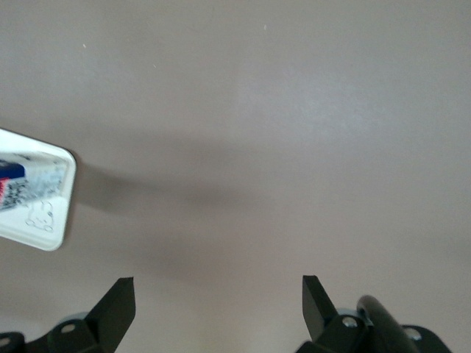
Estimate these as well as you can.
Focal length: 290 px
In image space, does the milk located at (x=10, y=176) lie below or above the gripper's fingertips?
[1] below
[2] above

2

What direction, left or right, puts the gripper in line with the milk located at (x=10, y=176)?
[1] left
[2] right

1

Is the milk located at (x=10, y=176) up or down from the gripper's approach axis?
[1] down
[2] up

2

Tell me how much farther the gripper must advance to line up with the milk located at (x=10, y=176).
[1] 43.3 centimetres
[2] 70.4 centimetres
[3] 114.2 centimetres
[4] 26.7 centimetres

4

